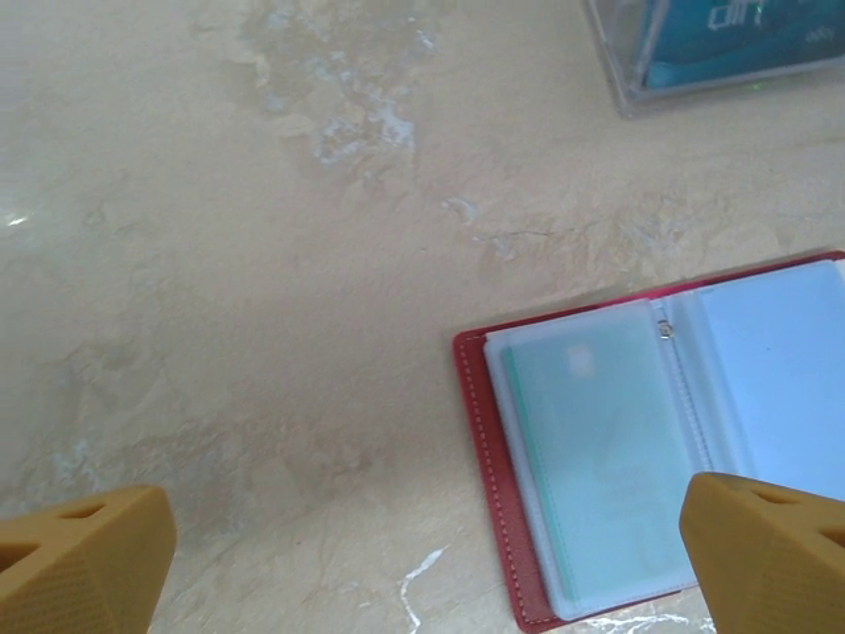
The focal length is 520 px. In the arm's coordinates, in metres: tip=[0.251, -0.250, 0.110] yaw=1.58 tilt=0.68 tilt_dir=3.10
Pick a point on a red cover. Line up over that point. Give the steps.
Red cover: at (532, 610)
Going straight down, the gripper lands at: (410, 467)
Offset right in the image: about 0.043 m
Offset up in the image: about -0.047 m
Image right, in the arm's axes = (cos(yaw), sin(yaw)) = (cos(1.58), sin(1.58)) = (-0.009, 1.000)
Image up, in the arm's axes = (-sin(yaw), cos(yaw)) = (-1.000, -0.009)
Move = offset right * image right + offset up * image up = 0.043 * (-0.009, 1.000) + (-0.047) * (-1.000, -0.009) = (0.047, 0.043) m
Goal = tip + move = (0.251, -0.250) + (0.047, 0.043) = (0.298, -0.207) m
Distance to move = sqrt(0.047^2 + 0.043^2) = 0.064 m
Already lined up (within 0.02 m)? 0.064 >= 0.02, so no
